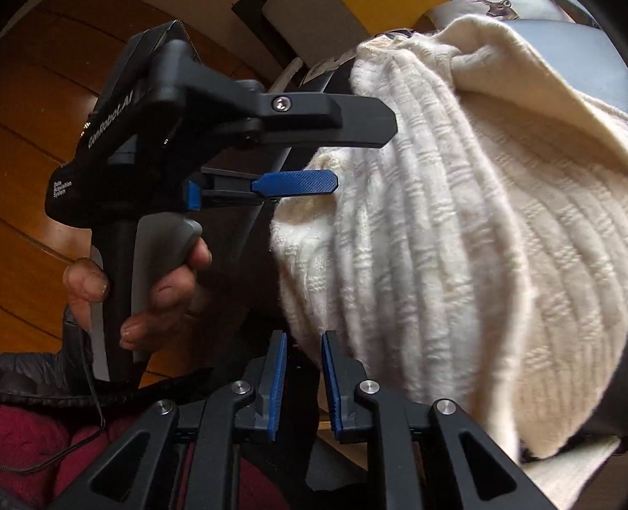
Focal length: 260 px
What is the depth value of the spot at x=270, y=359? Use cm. 9.4 cm.
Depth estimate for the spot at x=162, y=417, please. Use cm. 5.6 cm.
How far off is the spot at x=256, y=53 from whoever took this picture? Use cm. 101.4 cm.
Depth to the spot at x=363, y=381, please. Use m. 0.078 m.
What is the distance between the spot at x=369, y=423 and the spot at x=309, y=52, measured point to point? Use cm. 119.6 cm.
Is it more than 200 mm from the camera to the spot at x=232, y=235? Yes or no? Yes.
